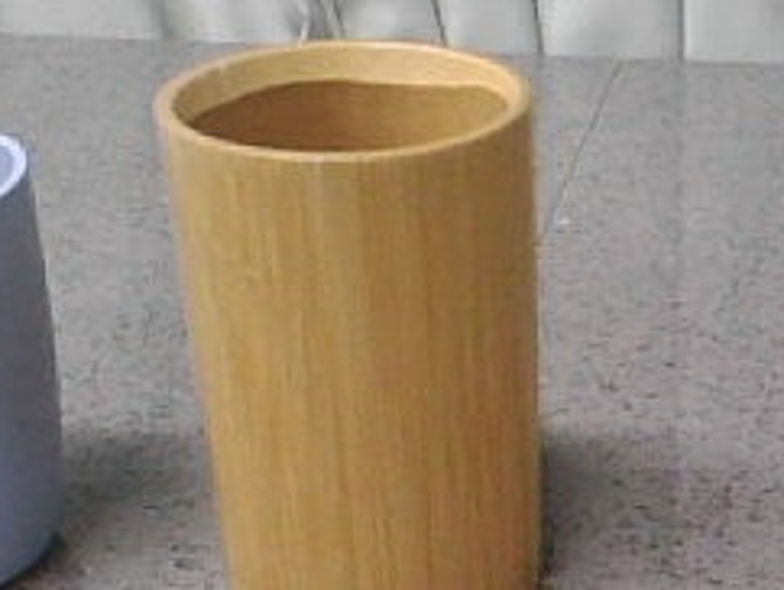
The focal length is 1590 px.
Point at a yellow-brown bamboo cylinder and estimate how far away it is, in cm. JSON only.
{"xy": [351, 179], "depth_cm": 32.1}
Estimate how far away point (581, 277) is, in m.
0.575
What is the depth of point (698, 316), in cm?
54.6
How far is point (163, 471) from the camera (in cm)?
46.1
